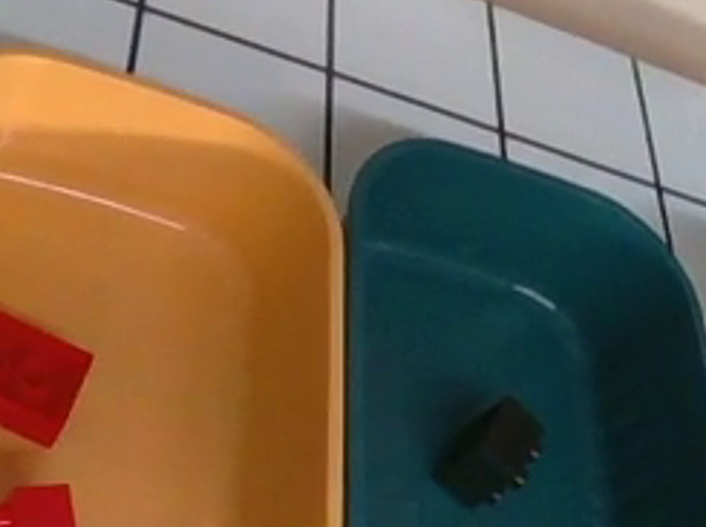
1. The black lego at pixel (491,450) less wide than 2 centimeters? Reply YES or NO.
NO
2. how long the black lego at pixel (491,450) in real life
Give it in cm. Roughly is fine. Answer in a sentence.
I'd say 4 centimeters.
